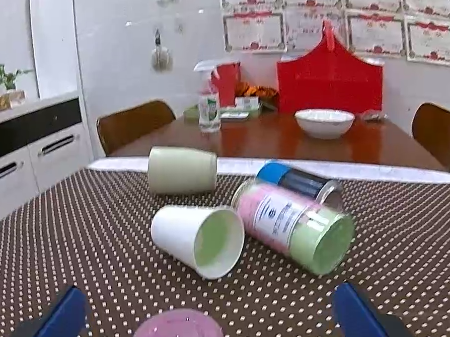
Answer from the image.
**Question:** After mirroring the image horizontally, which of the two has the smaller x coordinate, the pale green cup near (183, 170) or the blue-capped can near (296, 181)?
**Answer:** The blue-capped can

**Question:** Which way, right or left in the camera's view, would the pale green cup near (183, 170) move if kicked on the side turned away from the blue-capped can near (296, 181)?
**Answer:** Right

